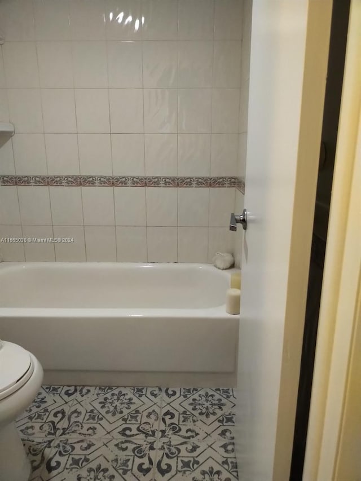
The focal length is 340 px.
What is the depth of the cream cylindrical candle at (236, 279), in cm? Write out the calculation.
Endpoints: (235, 271), (235, 289)
Physical size ≈ 9.4 cm
Size in pixels = 289 − 271 = 18 px
Distance = focal length × physical size / size in pixels = 340 × 9.4 / 18 = 177.6 cm
